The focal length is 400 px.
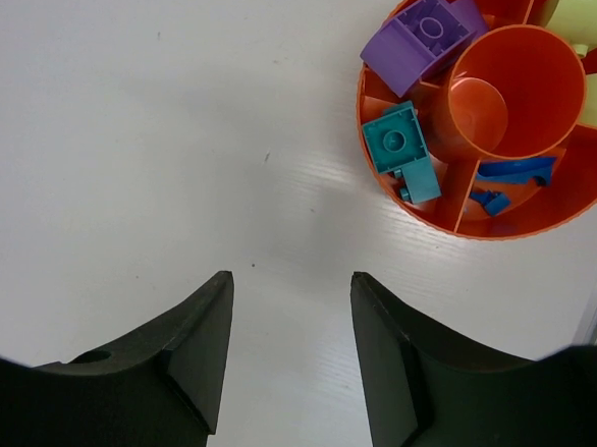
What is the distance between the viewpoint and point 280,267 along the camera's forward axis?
334 mm

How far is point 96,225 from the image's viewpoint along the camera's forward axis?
0.353m

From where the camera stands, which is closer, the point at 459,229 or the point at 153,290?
the point at 459,229

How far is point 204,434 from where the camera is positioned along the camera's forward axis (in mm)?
100

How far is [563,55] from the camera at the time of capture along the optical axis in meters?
0.187

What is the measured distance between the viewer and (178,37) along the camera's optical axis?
0.324m

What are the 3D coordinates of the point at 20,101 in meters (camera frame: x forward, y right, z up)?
(0.350, -0.245, 0.108)

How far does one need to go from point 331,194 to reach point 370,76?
0.107m

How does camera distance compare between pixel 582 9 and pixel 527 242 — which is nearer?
pixel 582 9

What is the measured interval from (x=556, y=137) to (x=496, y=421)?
185 mm

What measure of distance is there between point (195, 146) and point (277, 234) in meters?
0.101

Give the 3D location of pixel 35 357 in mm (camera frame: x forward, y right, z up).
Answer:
(378, -251, -128)

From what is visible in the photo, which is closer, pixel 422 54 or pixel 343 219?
pixel 422 54

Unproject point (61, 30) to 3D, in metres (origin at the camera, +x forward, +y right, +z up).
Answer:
(0.337, -0.202, 0.165)

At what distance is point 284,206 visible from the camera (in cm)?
32.7

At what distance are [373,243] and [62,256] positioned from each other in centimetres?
27.7

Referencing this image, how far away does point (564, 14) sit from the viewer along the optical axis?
19.4 centimetres

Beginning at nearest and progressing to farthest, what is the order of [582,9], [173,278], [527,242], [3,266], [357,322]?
[357,322] → [582,9] → [527,242] → [173,278] → [3,266]

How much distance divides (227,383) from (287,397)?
5.4 cm

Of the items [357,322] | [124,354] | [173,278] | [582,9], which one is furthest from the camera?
[173,278]

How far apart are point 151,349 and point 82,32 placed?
0.353 meters

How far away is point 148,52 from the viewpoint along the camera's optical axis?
1.080ft

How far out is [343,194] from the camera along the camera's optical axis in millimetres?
319
